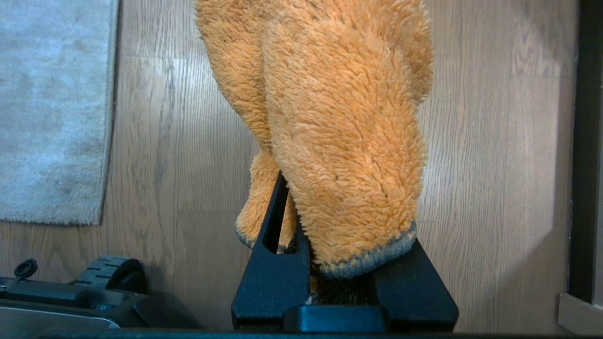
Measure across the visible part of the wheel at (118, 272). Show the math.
Real span ≈ 9.8 cm
Opposite edges: (85, 269), (144, 276)
Apparent span = sqrt((144 - 85)^2 + (276 - 269)^2) = 59 px
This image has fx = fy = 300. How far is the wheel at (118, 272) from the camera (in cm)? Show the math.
Distance from the camera = focal length * real span / apparent span = 300 * 9.8 / 59 = 49.8 cm
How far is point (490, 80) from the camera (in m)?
0.595
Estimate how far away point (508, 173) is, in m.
0.589
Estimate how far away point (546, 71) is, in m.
0.599
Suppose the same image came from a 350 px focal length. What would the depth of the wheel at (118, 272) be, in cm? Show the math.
Distance from the camera = focal length * real span / apparent span = 350 * 9.8 / 59 = 58.1 cm
